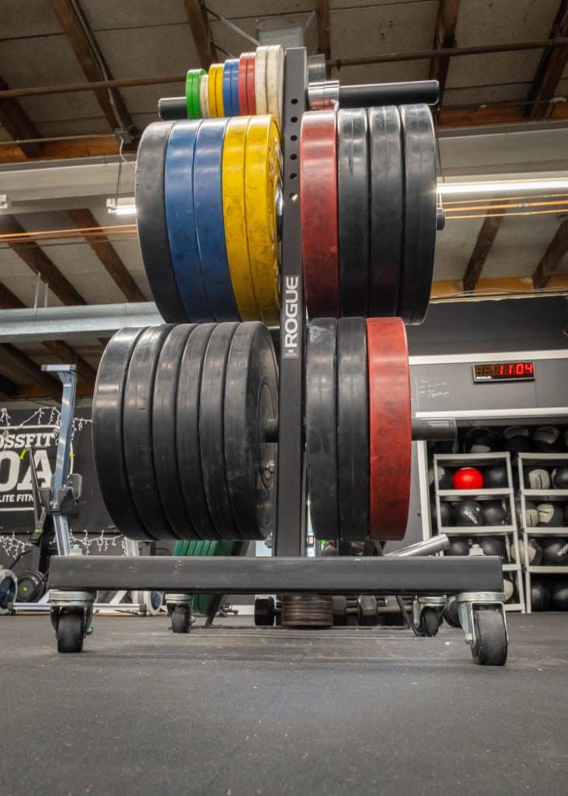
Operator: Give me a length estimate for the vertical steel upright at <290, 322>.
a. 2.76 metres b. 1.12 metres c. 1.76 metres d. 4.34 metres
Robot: b
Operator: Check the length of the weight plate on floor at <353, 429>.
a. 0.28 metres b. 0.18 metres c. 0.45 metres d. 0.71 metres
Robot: c
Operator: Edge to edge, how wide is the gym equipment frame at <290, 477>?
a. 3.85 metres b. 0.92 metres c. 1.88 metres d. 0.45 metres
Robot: b
